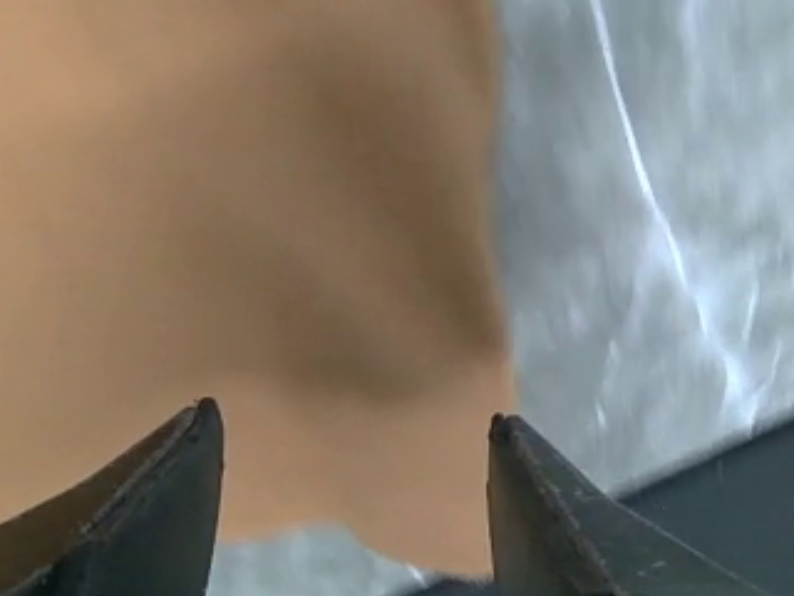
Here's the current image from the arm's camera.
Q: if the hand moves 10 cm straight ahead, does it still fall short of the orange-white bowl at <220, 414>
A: Can't see any orange-white bowl
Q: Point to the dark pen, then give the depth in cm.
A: Not in frame
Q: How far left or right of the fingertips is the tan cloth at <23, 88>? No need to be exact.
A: 6 cm left
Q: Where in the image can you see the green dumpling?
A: Not in this picture
